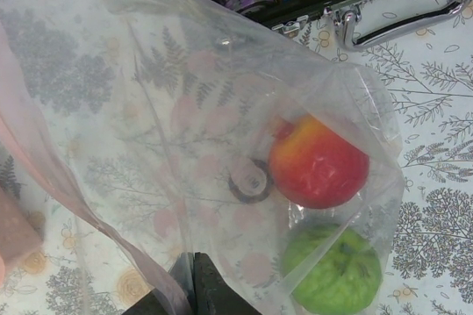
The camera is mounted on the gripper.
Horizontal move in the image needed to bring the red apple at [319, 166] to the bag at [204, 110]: left.
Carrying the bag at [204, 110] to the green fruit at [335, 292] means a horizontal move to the right in the frame.
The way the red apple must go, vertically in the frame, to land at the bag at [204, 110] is up.
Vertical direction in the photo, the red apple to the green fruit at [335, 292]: down.
